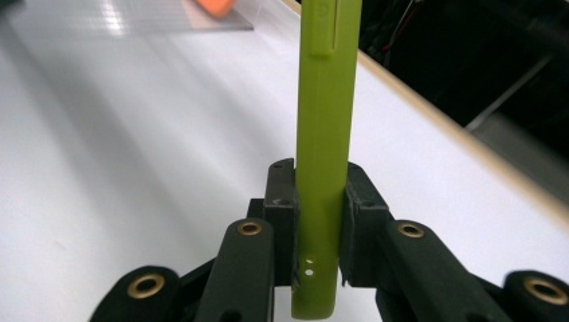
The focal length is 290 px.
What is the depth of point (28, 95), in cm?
17.8
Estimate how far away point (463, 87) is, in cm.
133.8
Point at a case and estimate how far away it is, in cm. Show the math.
Location: (329, 101)
Edge pixels: (295, 158), (346, 160)
Size in pixels = sqrt((346 - 295)**2 + (160 - 158)**2) = 51 px
True size ~ 1.5 cm
Depth = focal length * true size / size in pixels = 290 * 1.5 / 51 = 8.5 cm
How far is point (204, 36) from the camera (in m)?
0.294
